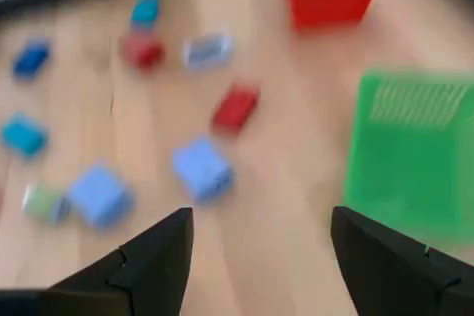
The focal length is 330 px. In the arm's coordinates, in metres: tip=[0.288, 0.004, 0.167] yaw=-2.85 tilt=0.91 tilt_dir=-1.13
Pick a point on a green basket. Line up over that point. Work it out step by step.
Green basket: pixel (424, 184)
Spot straight below the gripper: (289, 300)
Error right in the picture ≈ 0.126 m
Error up in the picture ≈ 0.094 m
Picture right, in the arm's axes = (cos(yaw), sin(yaw)) = (cos(-2.85), sin(-2.85)) = (-0.958, -0.287)
Picture up, in the arm's axes = (-sin(yaw), cos(yaw)) = (0.287, -0.958)
Move = error right × picture right + error up × picture up = 0.126 × (-0.958, -0.287) + 0.094 × (0.287, -0.958) = (-0.094, -0.126) m
New position = tip + move = (0.288, 0.004) + (-0.094, -0.126) = (0.194, -0.122) m
Length of the move = √((-0.094)² + (-0.126)²) = 0.157 m
Lined up to begin with (within 0.02 m)? 0.157 ≥ 0.02, so no
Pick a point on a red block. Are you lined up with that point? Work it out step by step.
Red block: pixel (235, 107)
Spot straight below the gripper: (289, 300)
Error right in the picture ≈ -0.043 m
Error up in the picture ≈ 0.197 m
Picture right, in the arm's axes = (cos(yaw), sin(yaw)) = (cos(-2.85), sin(-2.85)) = (-0.958, -0.287)
Picture up, in the arm's axes = (-sin(yaw), cos(yaw)) = (0.287, -0.958)
Move = error right × picture right + error up × picture up = -0.043 × (-0.958, -0.287) + 0.197 × (0.287, -0.958) = (0.098, -0.176) m
New position = tip + move = (0.288, 0.004) + (0.098, -0.176) = (0.386, -0.172) m
Length of the move = √(0.098² + (-0.176)²) = 0.201 m
Lined up (within 0.02 m)? 0.201 ≥ 0.02, so no
